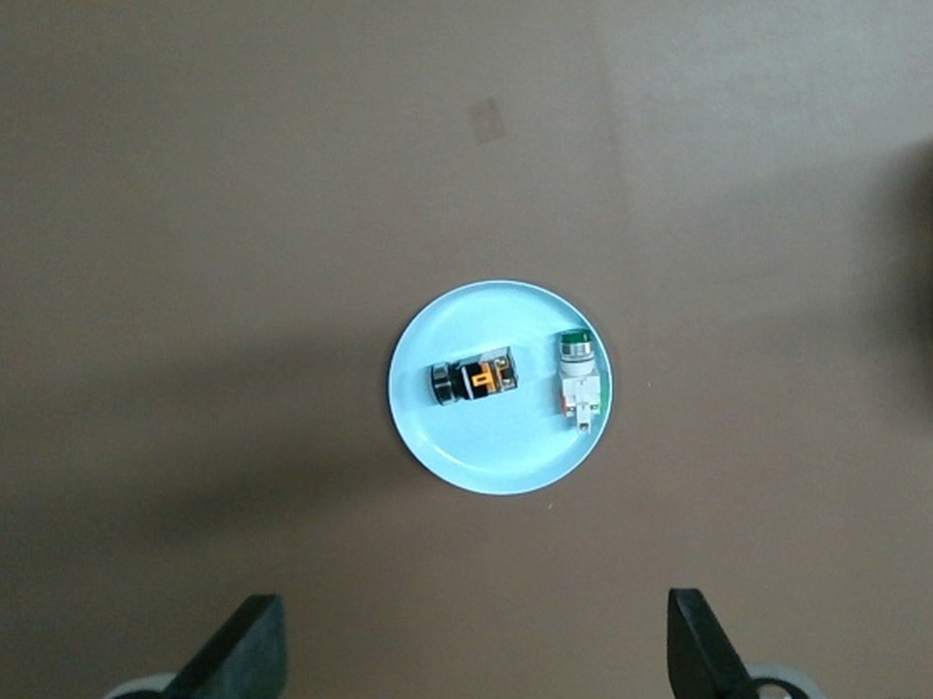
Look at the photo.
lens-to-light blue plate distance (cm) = 56.4
